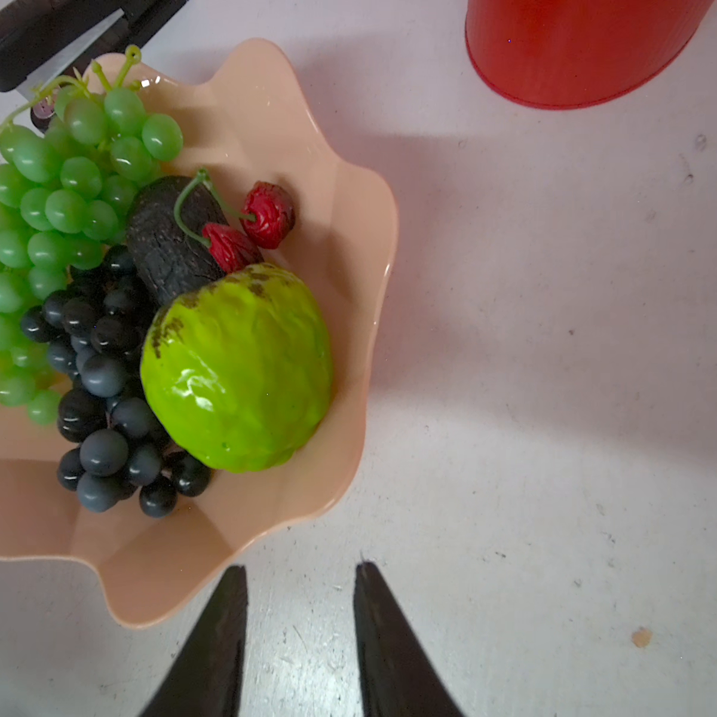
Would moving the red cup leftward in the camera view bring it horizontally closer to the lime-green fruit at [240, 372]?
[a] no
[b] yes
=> [b]
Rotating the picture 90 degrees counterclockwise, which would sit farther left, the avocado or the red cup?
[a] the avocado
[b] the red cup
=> [b]
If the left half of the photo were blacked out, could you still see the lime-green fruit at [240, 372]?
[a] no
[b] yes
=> [a]
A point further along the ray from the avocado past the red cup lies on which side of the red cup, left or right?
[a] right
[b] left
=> [a]
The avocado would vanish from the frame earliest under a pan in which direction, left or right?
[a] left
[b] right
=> [b]
